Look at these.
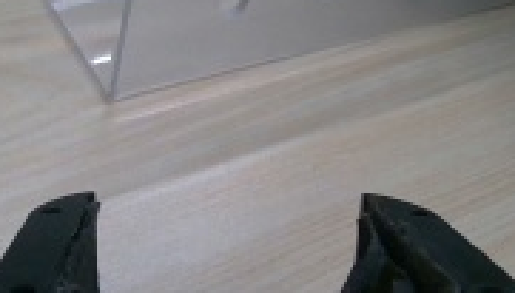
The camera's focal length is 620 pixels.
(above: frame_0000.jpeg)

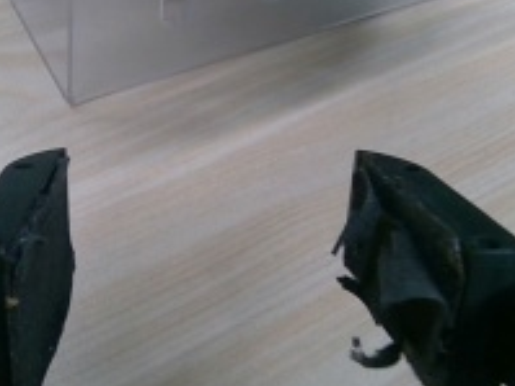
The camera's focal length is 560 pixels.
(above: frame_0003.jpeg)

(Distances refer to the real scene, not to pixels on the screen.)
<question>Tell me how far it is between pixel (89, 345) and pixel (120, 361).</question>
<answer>0.9cm.</answer>
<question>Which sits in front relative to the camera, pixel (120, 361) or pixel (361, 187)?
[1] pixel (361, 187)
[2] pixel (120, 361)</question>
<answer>1</answer>
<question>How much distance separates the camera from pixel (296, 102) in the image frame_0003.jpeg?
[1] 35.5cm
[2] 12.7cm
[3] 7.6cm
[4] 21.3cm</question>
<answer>4</answer>
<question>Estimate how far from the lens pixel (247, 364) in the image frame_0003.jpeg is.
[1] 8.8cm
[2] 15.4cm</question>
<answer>2</answer>
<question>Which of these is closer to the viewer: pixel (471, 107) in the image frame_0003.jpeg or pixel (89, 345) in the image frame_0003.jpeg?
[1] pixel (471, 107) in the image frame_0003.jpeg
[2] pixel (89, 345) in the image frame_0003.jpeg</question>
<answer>2</answer>
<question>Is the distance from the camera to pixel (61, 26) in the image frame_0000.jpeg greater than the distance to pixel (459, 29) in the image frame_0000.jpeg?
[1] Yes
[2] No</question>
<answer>2</answer>
